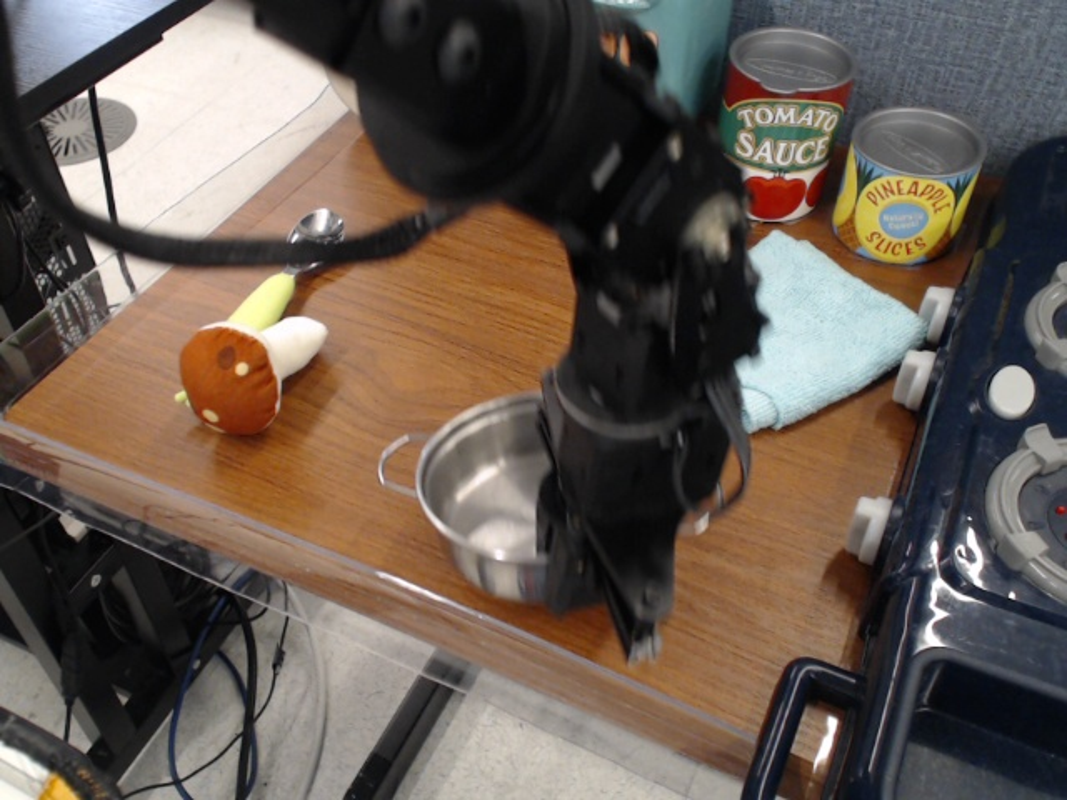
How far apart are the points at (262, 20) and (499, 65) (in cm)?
3.8
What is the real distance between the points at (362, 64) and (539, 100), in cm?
3.3
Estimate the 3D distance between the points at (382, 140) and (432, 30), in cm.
3.0
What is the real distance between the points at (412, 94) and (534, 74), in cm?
2.1
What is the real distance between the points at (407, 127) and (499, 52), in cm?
2.2
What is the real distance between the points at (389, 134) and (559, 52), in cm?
3.4
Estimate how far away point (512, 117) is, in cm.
16.7
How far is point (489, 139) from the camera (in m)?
0.169
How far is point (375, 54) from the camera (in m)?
0.149
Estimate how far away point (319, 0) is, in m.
0.142
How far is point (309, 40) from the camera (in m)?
0.149
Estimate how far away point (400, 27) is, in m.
0.150
